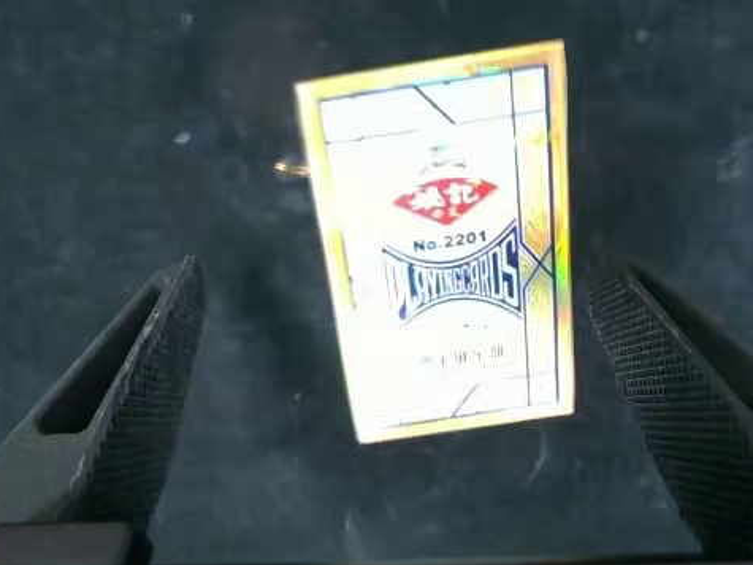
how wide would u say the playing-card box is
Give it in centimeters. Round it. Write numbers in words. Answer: Six centimetres.
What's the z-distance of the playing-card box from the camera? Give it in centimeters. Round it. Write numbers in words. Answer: Thirteen centimetres.
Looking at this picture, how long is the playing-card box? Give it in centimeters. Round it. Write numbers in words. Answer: Ten centimetres.
